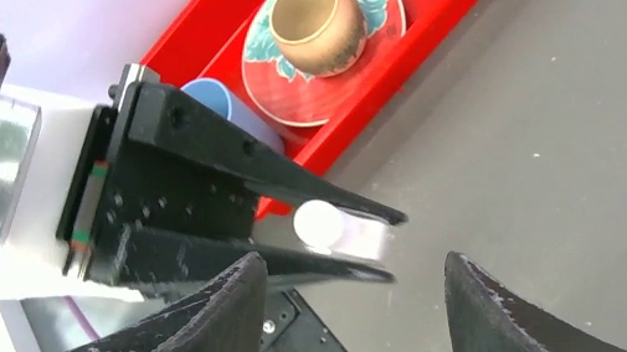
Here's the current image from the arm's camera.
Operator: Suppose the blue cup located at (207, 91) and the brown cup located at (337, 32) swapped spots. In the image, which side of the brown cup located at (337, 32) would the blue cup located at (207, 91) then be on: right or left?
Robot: right
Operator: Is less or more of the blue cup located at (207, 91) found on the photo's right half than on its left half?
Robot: less
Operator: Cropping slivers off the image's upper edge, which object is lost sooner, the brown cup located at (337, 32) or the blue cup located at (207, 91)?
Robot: the brown cup
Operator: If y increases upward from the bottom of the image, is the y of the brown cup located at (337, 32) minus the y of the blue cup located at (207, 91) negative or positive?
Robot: positive
